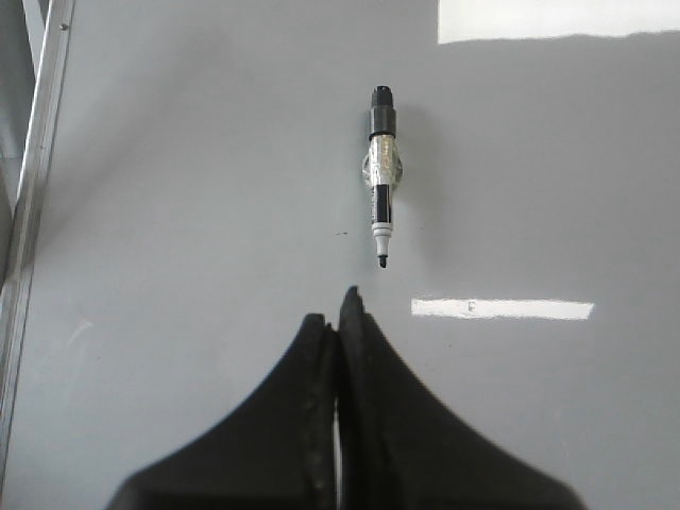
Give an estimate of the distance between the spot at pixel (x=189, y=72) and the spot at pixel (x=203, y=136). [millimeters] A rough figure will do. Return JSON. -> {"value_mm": 57}
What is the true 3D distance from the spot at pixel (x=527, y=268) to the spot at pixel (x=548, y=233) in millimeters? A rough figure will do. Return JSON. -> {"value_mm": 30}
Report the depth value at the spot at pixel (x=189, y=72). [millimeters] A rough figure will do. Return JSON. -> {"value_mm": 423}
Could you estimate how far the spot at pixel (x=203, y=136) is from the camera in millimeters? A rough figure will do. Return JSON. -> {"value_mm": 410}
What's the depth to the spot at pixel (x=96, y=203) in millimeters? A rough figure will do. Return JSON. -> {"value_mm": 402}
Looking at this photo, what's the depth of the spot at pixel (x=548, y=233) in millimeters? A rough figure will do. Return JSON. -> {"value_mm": 376}
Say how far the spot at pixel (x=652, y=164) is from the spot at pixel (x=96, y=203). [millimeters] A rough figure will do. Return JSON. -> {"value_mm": 417}
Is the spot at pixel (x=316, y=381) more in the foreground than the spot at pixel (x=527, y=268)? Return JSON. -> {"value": true}
